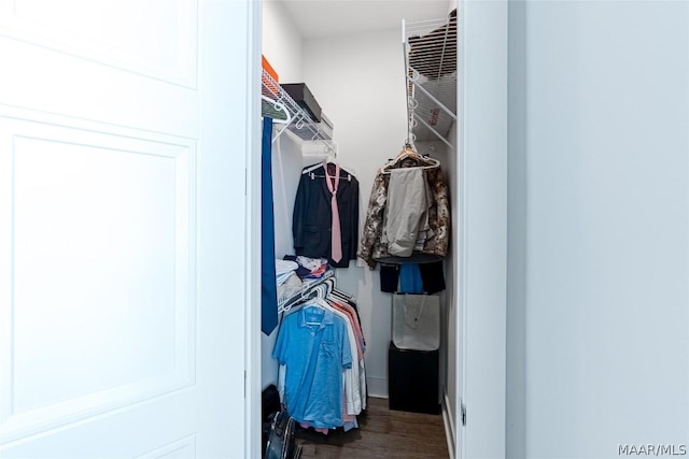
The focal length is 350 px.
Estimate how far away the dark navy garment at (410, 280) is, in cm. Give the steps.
Endpoints: (410, 263), (410, 294)
Physical size ≈ 24.2 cm
Size in pixels = 294 - 263 = 31 px
Depth = focal length * physical size / size in pixels = 350 * 24.2 / 31 = 273.2 cm
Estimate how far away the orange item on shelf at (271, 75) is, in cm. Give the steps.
Endpoints: (262, 54), (275, 95)
Physical size ≈ 21.7 cm
Size in pixels = sqrt((275 - 262)^2 + (95 - 54)^2) = 43 px
Depth = focal length * physical size / size in pixels = 350 * 21.7 / 43 = 176.6 cm
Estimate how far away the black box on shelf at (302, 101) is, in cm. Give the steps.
Endpoints: (282, 83), (319, 122)
Physical size ≈ 31.5 cm
Size in pixels = sqrt((319 - 282)^2 + (122 - 83)^2) = 54 px
Depth = focal length * physical size / size in pixels = 350 * 31.5 / 54 = 204.2 cm
